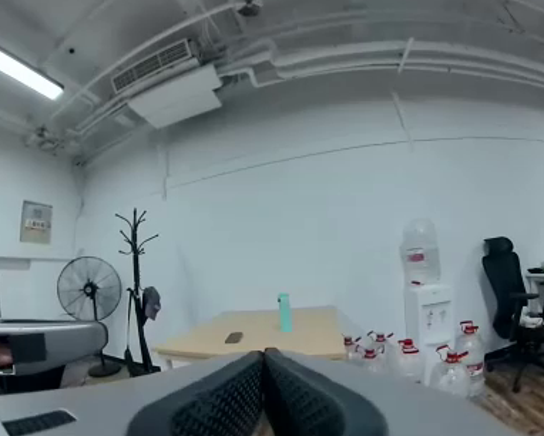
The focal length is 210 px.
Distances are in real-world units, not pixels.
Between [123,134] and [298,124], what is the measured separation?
2.894 meters

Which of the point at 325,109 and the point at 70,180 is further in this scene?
the point at 70,180

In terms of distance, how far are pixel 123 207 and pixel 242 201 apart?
201.6 cm

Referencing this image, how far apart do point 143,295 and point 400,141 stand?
3.185 m

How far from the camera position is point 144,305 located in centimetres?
180.0

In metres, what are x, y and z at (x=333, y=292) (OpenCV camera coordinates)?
(0.620, 0.728, 2.033)

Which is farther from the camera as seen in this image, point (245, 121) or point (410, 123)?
point (245, 121)

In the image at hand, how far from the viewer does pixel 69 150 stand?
3.030 m

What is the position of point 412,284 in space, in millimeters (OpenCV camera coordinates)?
(1292, 574, 1754)

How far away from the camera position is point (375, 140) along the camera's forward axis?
2296mm

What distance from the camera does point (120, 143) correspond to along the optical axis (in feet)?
10.686

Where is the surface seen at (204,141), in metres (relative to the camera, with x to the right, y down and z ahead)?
(-0.900, -1.046, 2.815)

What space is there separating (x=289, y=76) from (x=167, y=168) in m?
1.989

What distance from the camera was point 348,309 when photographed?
1.962m

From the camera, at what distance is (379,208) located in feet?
6.961

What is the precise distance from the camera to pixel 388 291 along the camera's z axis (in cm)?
191.9

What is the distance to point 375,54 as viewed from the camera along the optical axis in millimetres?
1929

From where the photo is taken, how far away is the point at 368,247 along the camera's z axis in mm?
2062

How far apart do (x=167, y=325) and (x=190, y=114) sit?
276.8cm

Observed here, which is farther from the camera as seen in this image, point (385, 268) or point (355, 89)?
point (355, 89)

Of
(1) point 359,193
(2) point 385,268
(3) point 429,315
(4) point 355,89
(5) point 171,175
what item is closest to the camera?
(3) point 429,315

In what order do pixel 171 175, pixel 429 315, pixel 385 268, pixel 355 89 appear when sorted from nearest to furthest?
pixel 429 315
pixel 385 268
pixel 355 89
pixel 171 175

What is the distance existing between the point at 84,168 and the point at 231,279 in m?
3.828
